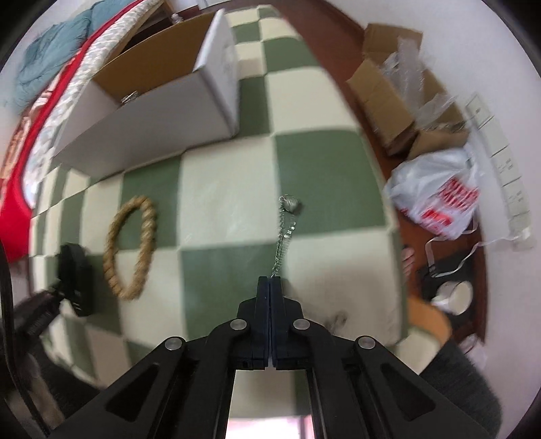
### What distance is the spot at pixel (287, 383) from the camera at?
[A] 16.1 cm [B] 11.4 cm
[B] 11.4 cm

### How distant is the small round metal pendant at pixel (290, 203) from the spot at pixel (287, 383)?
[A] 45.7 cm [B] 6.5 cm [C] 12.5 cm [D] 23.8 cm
[C] 12.5 cm

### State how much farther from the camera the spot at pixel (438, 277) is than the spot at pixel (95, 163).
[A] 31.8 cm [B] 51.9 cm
[A] 31.8 cm

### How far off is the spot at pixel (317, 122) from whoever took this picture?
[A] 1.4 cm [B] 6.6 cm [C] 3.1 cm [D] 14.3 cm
[D] 14.3 cm

